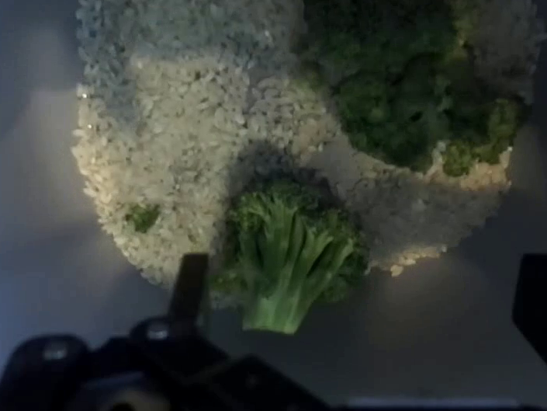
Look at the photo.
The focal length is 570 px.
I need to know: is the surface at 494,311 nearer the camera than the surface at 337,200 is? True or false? True.
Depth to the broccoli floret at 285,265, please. 218 millimeters.
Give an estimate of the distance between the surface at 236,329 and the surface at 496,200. 119 millimeters.
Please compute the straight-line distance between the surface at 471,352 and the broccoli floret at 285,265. 73 millimeters.
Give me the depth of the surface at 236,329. 241 millimeters.
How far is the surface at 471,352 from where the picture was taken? 205 millimeters.
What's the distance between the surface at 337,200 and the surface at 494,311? 75 millimeters.
